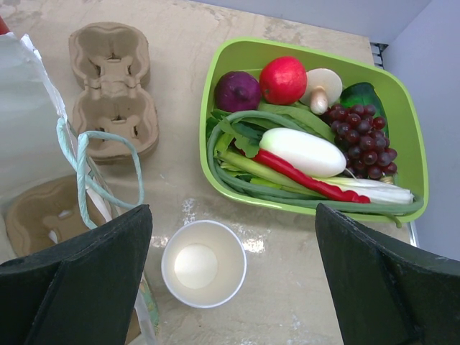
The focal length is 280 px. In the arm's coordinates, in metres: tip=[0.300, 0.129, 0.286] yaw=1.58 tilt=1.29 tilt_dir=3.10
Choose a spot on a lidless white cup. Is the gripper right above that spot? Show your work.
Lidless white cup: pixel (203, 260)
Where the gripper would land: (198, 265)
Offset right in the image ≈ 0.007 m
Offset up in the image ≈ 0.007 m
Image right, in the arm's axes = (cos(yaw), sin(yaw)) = (cos(1.58), sin(1.58)) = (-0.009, 1.000)
Image up, in the arm's axes = (-sin(yaw), cos(yaw)) = (-1.000, -0.009)
Move = offset right × image right + offset up × image up = 0.007 × (-0.009, 1.000) + 0.007 × (-1.000, -0.009) = (-0.007, 0.007) m
Target = tip + move = (0.300, 0.129) + (-0.007, 0.007) = (0.293, 0.136) m
Distance to move = √((-0.007)² + 0.007²) = 0.010 m
Lined up (within 0.02 m)? 0.010 < 0.02, so yes
